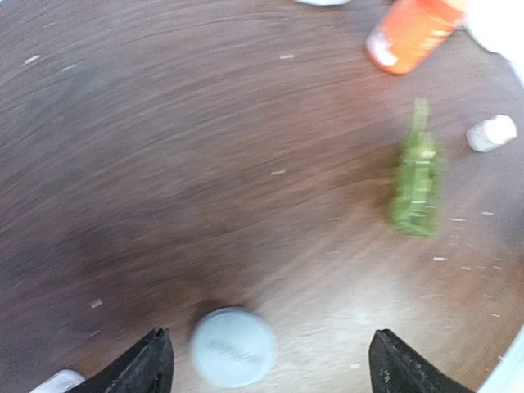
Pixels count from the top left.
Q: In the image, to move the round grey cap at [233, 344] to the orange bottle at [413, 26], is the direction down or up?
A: up
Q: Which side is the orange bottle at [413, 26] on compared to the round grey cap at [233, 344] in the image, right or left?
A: right
